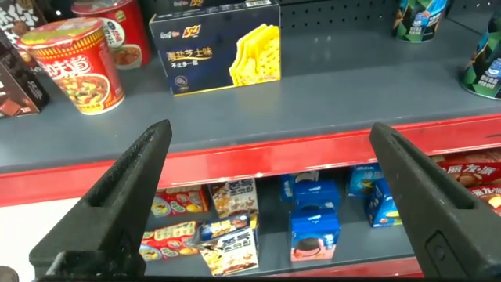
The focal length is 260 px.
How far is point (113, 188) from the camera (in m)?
0.08
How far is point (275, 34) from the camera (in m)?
0.32
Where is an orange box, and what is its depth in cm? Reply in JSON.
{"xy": [164, 241], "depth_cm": 48.9}
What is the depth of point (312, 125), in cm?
28.5
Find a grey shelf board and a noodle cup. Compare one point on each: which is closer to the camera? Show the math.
Grey shelf board: pixel (362, 78), depth ≈ 35.6 cm
Noodle cup: pixel (66, 45), depth ≈ 26.9 cm
Compare the depths: 26.9 < 35.6
Closer: noodle cup
